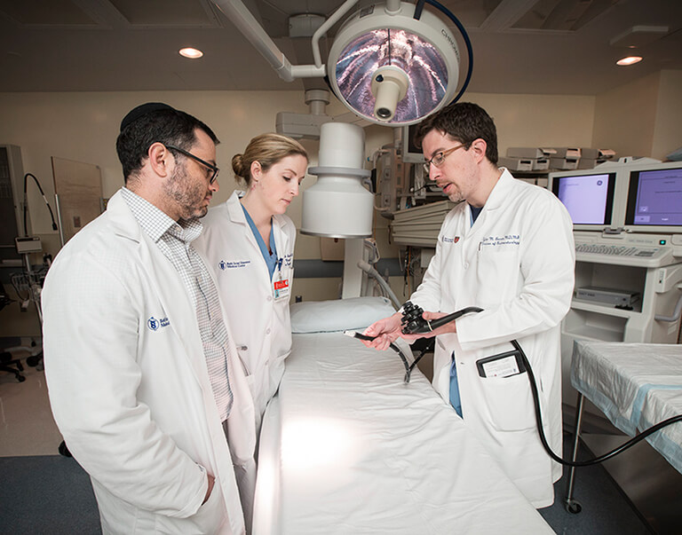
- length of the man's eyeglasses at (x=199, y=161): 14 cm.
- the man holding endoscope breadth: 55 cm.
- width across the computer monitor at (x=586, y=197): 32 cm.
